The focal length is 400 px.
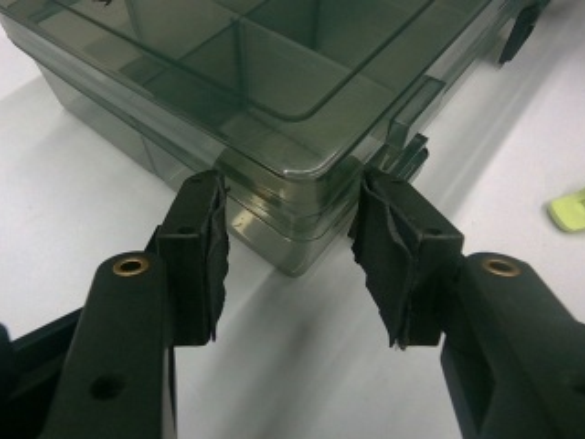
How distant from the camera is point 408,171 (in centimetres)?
11.0

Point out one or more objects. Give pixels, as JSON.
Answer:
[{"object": "box", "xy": [245, 74]}]

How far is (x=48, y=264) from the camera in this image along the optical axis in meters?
0.12

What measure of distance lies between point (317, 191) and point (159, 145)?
54 mm

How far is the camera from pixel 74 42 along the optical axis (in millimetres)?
113

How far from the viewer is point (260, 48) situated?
11.9cm

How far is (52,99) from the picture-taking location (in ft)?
0.54

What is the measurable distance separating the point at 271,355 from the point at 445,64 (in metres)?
0.10

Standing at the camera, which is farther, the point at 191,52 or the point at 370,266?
the point at 191,52

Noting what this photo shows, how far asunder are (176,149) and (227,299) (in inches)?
1.90

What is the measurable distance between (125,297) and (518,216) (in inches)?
5.30

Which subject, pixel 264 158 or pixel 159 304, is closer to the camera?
pixel 159 304

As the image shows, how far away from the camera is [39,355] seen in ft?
0.20

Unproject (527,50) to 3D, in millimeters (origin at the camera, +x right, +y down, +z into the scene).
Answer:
(111, -80, 194)

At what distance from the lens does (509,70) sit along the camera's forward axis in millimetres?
186

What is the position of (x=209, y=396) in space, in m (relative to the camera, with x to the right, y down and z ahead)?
(-0.023, 0.049, 0.108)

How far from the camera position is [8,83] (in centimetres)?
16.7

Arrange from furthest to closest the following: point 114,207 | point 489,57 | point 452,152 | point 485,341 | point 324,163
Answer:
point 489,57, point 452,152, point 114,207, point 324,163, point 485,341
